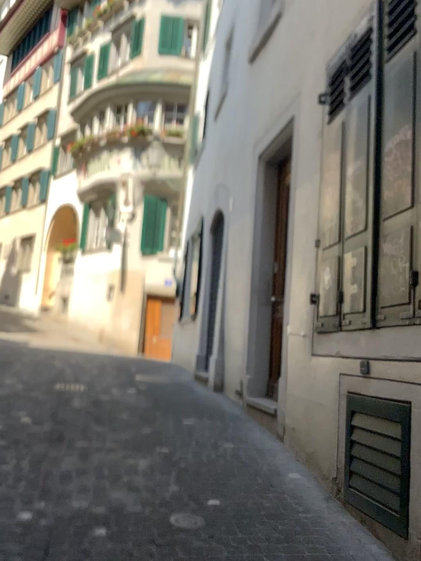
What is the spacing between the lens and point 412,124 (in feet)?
10.7

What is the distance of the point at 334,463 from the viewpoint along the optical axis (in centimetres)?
407

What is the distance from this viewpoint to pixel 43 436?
483 centimetres

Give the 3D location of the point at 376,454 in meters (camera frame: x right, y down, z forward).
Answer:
(0.88, 0.92, 3.50)

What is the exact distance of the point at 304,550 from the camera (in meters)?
3.18

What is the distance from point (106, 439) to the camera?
193 inches

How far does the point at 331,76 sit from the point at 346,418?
242 cm

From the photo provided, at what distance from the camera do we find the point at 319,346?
4.52m

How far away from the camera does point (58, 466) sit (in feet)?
13.8

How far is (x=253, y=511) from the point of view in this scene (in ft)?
12.0

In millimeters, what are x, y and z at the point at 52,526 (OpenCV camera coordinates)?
(-795, 1235, 3277)

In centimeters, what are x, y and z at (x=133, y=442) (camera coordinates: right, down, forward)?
(-58, 122, 488)

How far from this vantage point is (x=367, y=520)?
11.5 ft

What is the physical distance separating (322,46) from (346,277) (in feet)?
6.46
